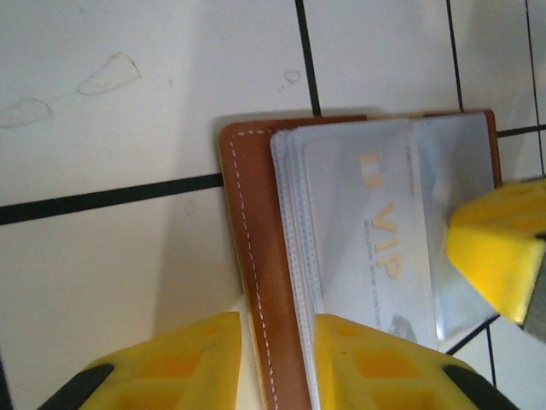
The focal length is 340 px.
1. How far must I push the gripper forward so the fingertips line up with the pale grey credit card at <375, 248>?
2.7 centimeters
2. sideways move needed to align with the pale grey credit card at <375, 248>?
3.4 centimeters to the right
